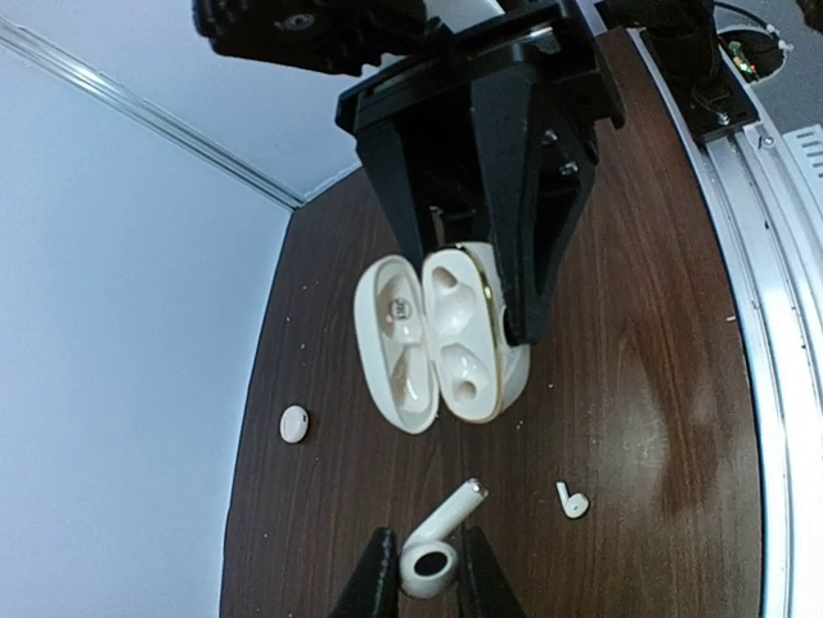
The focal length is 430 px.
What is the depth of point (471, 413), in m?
0.126
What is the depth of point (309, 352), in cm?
60.7
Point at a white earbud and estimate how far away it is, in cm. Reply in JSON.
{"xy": [427, 559], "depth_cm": 8.7}
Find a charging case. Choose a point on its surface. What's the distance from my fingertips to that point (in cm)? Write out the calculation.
Where the fingertips would meet: at (427, 546), depth ≈ 9.3 cm
Charging case: at (430, 331), depth ≈ 13.0 cm
Forward = object depth - fingertip depth = 13.0 - 9.3 = 3.7 cm
Right of the fingertips ≈ 0.1 cm
Down from the fingertips ≈ -5.0 cm
Straight-line distance = sqrt(forward^2 + right^2 + down^2) = sqrt(3.7^2 + 0.1^2 + (-5.0)^2) = 6.2 cm
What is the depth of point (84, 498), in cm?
46.9
